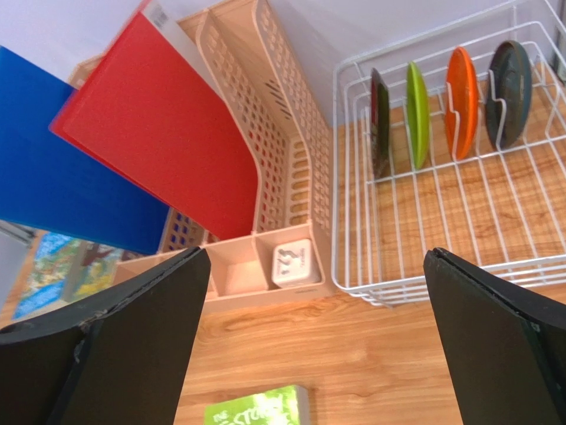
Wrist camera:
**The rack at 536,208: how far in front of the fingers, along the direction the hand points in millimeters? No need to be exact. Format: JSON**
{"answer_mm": 221}

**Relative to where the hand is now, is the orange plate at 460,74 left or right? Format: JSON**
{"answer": "right"}

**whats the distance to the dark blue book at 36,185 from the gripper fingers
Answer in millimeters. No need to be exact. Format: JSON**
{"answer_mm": 427}

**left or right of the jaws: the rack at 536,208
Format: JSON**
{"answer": "right"}

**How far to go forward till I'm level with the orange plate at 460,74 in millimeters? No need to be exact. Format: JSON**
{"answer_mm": 355}

